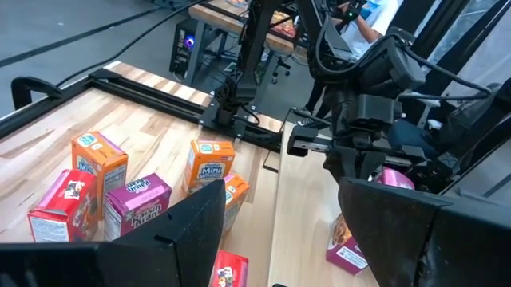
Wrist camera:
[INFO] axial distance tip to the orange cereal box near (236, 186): 27.0 cm.
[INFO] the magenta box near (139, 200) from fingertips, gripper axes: 16.7 cm left / 12.8 cm down / 19.6 cm forward.
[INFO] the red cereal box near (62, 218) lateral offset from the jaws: 23.2 cm left.
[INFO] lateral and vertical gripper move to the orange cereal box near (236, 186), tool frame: 4.5 cm left / 14.7 cm down.
